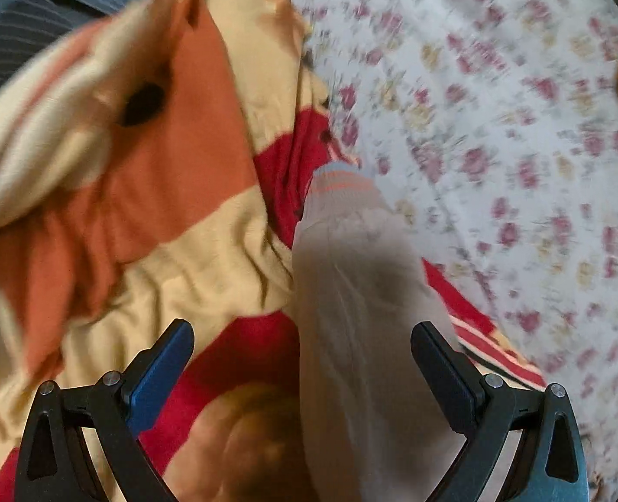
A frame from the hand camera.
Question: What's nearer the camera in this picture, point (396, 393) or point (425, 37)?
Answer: point (396, 393)

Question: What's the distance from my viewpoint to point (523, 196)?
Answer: approximately 17.6 centimeters

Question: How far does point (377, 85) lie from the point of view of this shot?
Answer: approximately 20.3 centimeters

